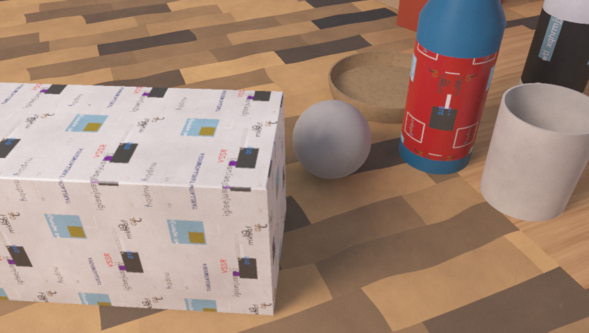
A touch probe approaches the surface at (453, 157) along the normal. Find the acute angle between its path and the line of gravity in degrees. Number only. 89
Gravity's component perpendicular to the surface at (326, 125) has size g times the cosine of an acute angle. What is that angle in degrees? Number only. 36
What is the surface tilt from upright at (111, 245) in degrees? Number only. 0
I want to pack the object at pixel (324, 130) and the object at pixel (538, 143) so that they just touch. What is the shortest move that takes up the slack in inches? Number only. 3.7
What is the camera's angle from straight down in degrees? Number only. 52
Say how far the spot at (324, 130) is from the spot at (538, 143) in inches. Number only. 6.0
